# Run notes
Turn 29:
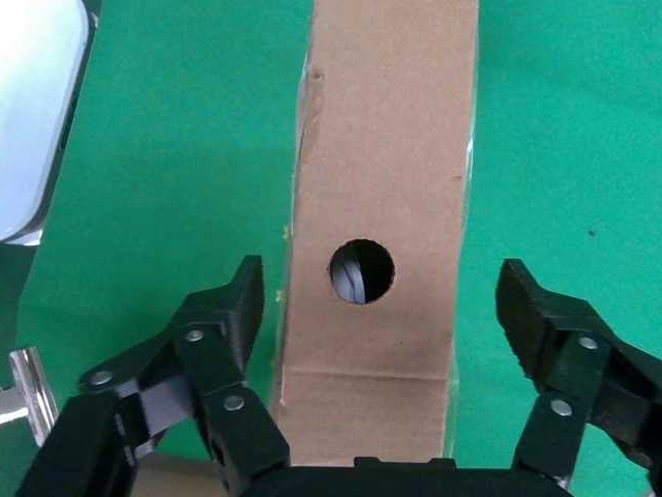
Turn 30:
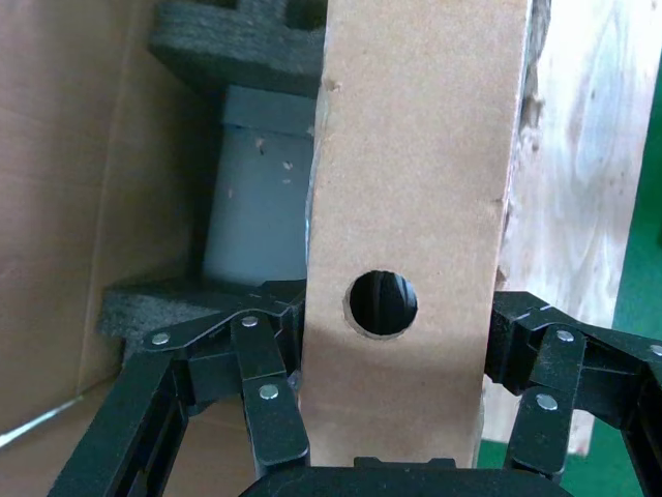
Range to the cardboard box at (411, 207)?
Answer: About 11.8 centimeters.
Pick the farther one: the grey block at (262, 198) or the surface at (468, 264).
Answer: Probably the grey block at (262, 198).
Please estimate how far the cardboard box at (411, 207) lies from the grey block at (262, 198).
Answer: ~40.1 centimeters
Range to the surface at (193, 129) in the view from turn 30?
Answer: Looks like 53.0 centimeters.
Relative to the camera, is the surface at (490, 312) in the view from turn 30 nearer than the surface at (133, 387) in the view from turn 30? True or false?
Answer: False
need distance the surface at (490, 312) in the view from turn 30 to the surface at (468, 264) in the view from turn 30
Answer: Estimated: 1.4 centimeters.
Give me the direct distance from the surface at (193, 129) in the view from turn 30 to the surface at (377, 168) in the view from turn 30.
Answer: Approximately 46.0 centimeters.
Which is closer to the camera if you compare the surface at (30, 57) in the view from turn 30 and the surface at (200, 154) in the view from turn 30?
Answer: It looks like the surface at (30, 57) in the view from turn 30 is nearer.
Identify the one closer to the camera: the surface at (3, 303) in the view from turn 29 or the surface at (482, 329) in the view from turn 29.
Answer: The surface at (482, 329) in the view from turn 29 is closer to the camera.
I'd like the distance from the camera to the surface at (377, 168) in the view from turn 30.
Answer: 11.8 centimeters.
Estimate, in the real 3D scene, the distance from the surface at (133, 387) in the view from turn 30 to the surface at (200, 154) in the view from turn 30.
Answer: Just about 49.9 centimeters.
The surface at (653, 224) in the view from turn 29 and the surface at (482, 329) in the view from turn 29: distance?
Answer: About 18.1 centimeters apart.
